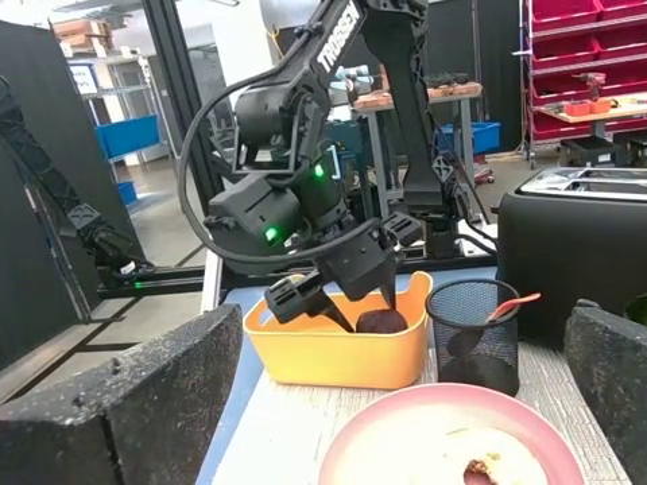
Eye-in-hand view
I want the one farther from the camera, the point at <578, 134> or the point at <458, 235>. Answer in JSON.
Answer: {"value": "point at <578, 134>"}
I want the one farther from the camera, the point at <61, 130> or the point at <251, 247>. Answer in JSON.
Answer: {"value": "point at <61, 130>"}
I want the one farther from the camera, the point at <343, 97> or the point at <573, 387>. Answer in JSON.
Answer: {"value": "point at <343, 97>"}
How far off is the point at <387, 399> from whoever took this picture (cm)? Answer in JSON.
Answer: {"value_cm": 38.6}
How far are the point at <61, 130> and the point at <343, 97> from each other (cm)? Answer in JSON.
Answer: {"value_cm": 170.9}
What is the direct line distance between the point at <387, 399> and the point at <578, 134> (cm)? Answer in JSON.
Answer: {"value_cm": 320.6}
